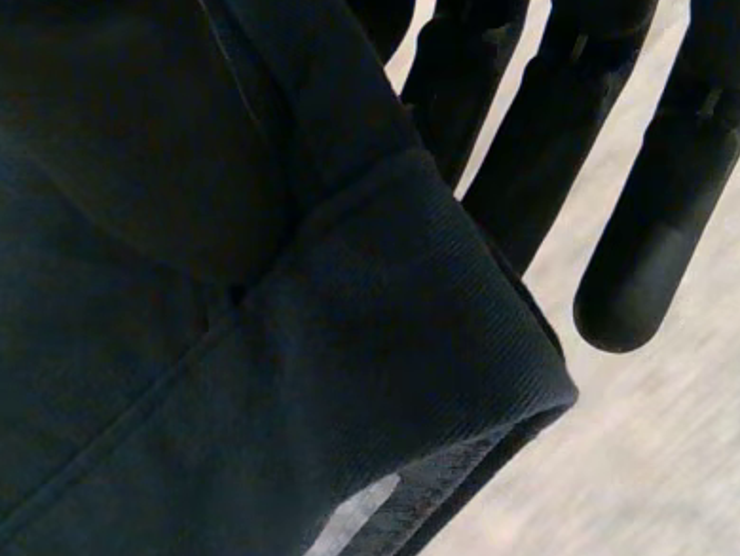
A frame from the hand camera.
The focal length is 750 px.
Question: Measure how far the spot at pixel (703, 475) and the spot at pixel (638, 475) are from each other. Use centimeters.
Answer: 5.0

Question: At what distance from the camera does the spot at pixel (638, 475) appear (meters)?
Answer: 0.612

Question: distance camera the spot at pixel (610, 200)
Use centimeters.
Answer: 65.6

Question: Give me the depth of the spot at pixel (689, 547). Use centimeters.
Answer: 59.0

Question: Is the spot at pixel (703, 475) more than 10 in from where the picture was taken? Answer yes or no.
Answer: yes

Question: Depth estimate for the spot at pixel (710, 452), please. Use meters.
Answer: 0.596

